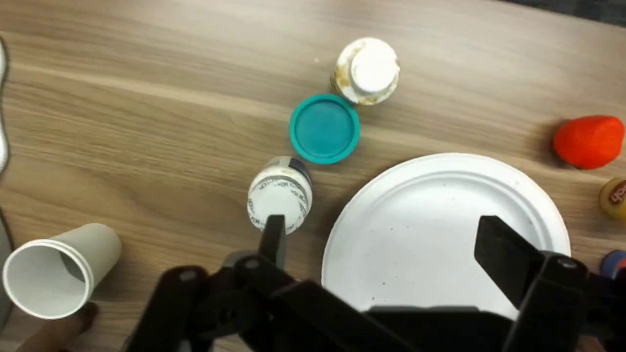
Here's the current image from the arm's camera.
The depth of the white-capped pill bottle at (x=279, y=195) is 23.4 cm.
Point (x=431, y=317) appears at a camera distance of 9.4 cm.
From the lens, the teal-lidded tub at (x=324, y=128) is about 25.9 cm away.
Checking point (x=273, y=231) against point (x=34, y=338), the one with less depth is point (x=273, y=231).
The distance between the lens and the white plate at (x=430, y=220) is 32.5 cm.
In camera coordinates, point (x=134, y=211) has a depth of 32.3 cm.
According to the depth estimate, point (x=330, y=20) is 29.3 cm from the camera.
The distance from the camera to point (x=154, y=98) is 30.4 cm.
